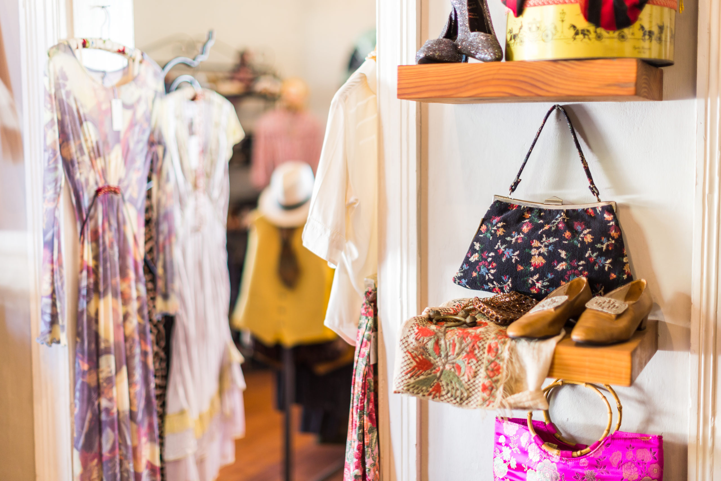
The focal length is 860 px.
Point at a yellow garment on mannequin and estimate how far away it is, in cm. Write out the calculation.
Location: (280, 299)
Opposite edges: (258, 213), (298, 342)
Span in the image = sqrt((298 - 258)^2 + (342 - 213)^2) = 135 px
Physical span: about 45.0 cm
Depth = focal length * physical span / span in the image = 860 * 45.0 / 135 = 286.7 cm
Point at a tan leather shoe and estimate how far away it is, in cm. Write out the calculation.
Location: (614, 315)
Opposite edges: (573, 339), (649, 294)
Span in the image = sqrt((649 - 573)^2 + (339 - 294)^2) = 88 px
Physical span: about 14.1 cm
Depth = focal length * physical span / span in the image = 860 * 14.1 / 88 = 137.8 cm
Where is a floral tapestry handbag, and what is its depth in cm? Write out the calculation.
Location: (546, 243)
Opposite edges: (464, 259), (619, 228)
Span in the image = sqrt((619 - 464)^2 + (259 - 228)^2) = 158 px
Physical span: about 28.2 cm
Depth = focal length * physical span / span in the image = 860 * 28.2 / 158 = 153.5 cm
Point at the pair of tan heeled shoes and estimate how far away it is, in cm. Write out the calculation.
Location: (587, 313)
Opposite edges: (508, 326), (651, 306)
Span in the image = sqrt((651 - 508)^2 + (326 - 306)^2) = 144 px
Physical span: about 23.0 cm
Depth = focal length * physical span / span in the image = 860 * 23.0 / 144 = 137.4 cm
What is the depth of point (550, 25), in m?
1.380
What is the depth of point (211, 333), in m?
2.483
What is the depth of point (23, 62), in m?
2.178
